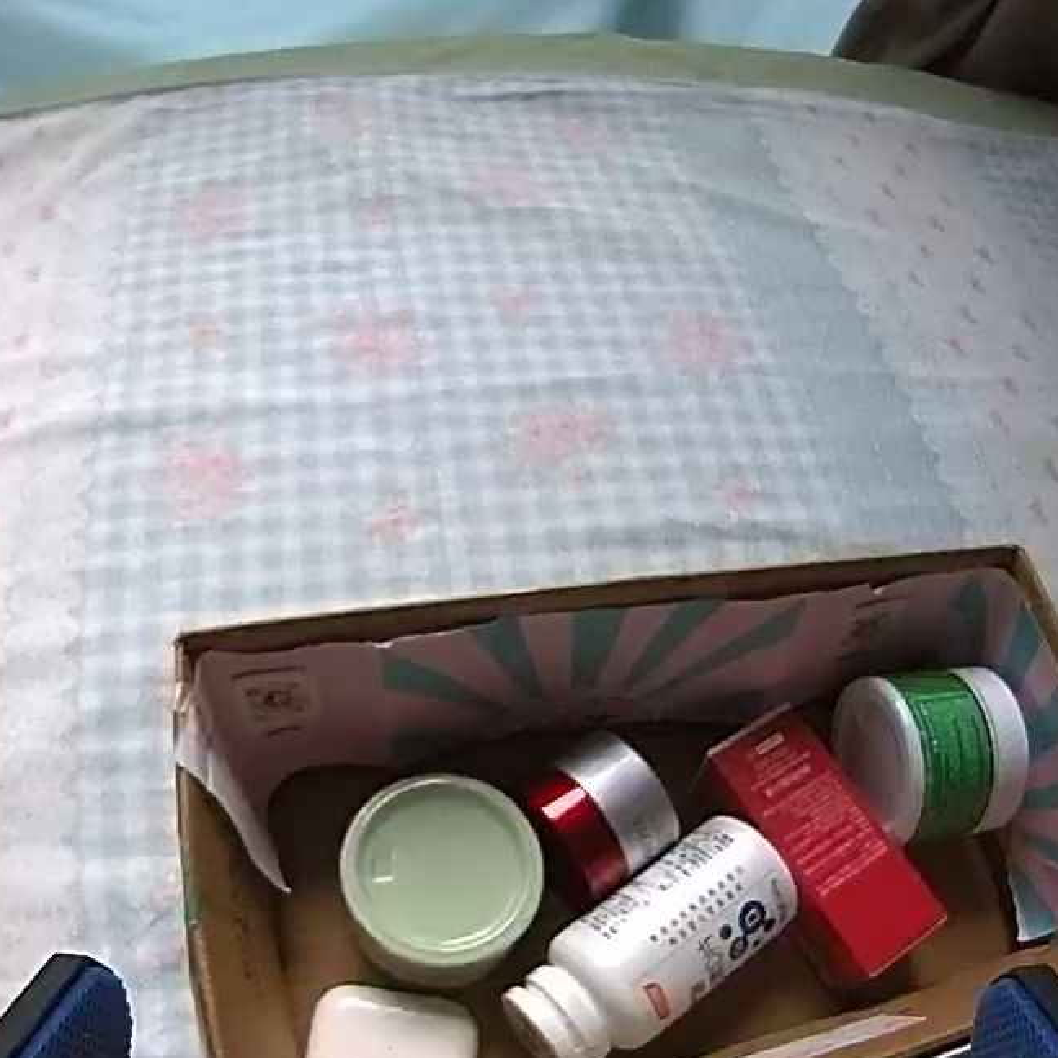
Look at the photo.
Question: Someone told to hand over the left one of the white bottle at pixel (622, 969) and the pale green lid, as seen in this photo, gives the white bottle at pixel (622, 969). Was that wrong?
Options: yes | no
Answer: yes

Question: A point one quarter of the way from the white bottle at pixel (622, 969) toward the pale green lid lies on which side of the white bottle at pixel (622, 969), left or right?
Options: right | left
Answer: left

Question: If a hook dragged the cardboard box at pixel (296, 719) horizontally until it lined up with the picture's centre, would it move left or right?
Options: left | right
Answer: right

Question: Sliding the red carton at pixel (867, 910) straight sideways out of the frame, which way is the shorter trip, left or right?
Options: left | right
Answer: right

